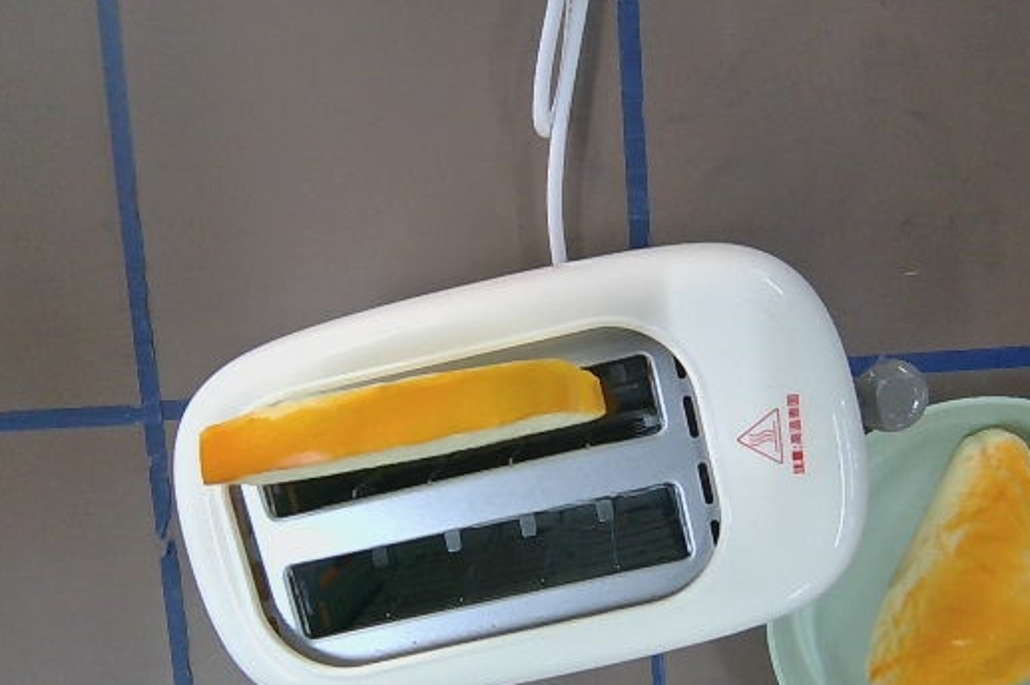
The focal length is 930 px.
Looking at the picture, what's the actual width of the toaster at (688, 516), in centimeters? roughly 12.7 centimeters
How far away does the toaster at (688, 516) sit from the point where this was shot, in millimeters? roughly 295 millimeters
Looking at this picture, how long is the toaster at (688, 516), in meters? roughly 0.219 meters
